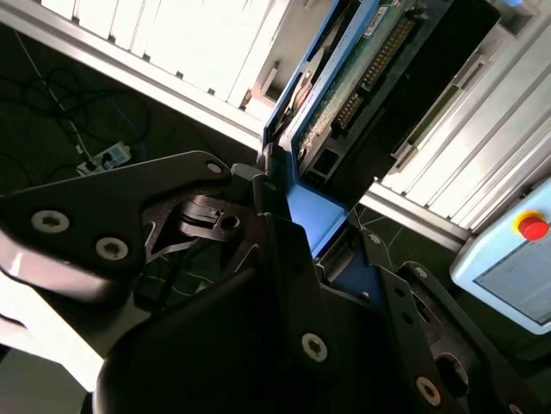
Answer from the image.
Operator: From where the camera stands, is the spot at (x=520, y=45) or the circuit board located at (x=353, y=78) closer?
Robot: the circuit board located at (x=353, y=78)
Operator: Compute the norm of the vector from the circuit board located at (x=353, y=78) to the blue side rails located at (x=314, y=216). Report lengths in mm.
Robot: around 53 millimeters
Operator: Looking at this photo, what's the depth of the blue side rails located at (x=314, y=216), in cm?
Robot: around 12.9 centimeters
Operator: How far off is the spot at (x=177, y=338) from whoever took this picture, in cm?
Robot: around 6.3 centimeters
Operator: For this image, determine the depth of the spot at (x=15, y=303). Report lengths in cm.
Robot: around 6.9 centimeters
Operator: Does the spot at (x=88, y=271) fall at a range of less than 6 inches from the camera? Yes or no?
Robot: yes
